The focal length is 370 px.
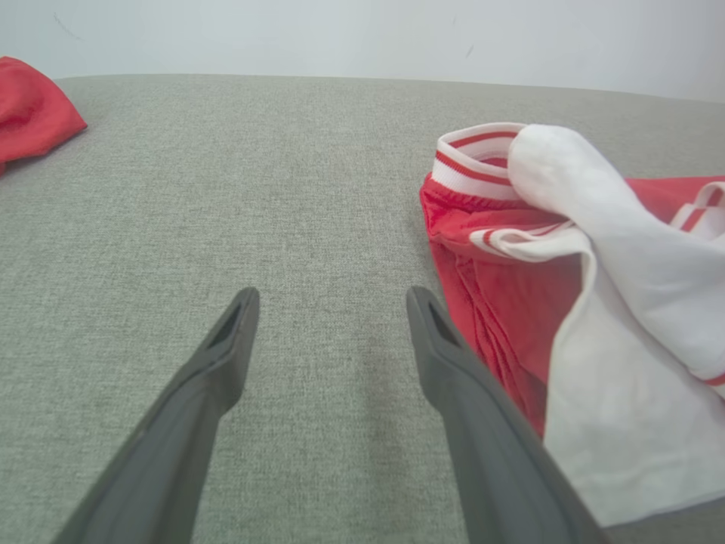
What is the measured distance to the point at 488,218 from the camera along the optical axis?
0.168m

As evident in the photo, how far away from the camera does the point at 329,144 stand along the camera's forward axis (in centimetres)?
25.1

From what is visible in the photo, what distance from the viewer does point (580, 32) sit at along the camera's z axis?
56.4 centimetres

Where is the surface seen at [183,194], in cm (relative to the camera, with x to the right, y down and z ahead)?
(-10.2, -4.4, 20.2)

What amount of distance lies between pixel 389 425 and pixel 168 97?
318 mm

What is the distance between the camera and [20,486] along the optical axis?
107 mm

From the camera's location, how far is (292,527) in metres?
0.114

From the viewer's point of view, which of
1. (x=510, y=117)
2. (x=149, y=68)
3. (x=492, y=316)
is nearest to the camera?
(x=492, y=316)

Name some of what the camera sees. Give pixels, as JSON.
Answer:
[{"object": "garment", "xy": [638, 287]}]

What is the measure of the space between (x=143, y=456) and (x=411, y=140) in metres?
0.252

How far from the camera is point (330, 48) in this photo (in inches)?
21.15

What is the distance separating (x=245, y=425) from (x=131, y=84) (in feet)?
1.133

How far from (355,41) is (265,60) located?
0.133 metres

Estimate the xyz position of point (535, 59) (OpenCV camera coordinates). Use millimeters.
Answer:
(260, -322, 582)

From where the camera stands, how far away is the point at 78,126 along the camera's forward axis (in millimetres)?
243

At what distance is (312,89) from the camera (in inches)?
13.06

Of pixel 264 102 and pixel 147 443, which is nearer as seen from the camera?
pixel 147 443

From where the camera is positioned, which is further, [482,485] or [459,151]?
[459,151]
